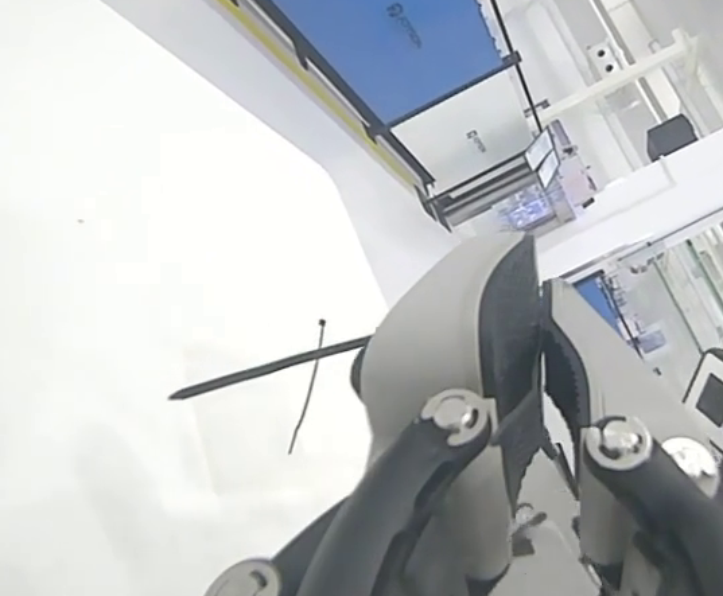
Not the pixel distance, the real one: how far is pixel (230, 31) from pixel (454, 116)? Measure in centimetres.
Answer:
roughly 109 centimeters
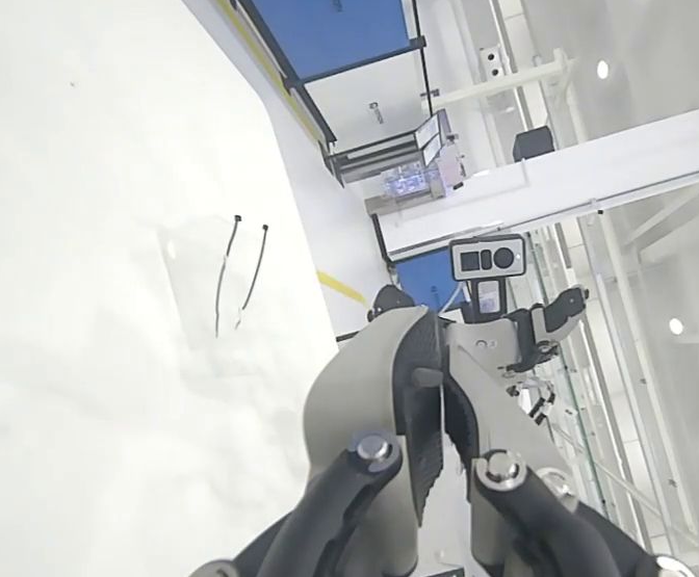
Not the pixel distance, the real one: how far is pixel (538, 103) from pixel (610, 103)? Measure in centimetres.
Answer:
roughly 67 centimeters
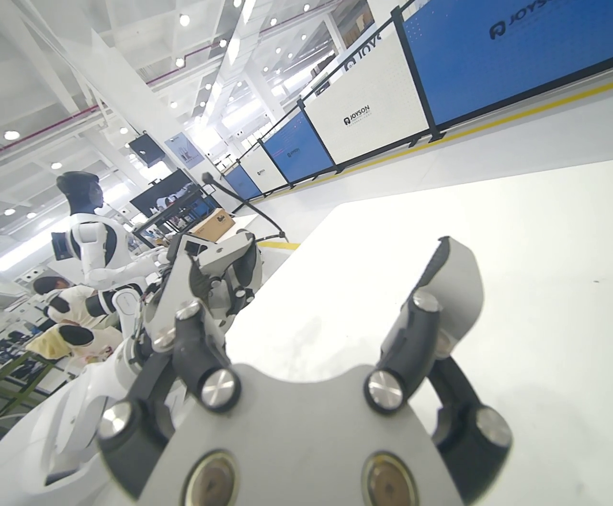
Not the pixel distance, the real one: how far is pixel (164, 346) from pixel (200, 72)? Measure in centimetres.
Answer:
roughly 611 centimeters
